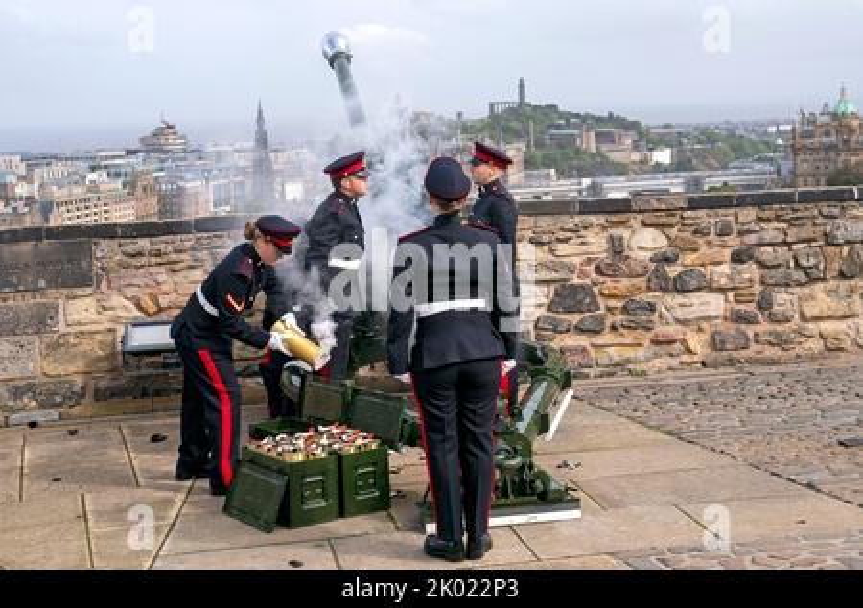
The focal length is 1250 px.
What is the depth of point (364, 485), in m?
6.395
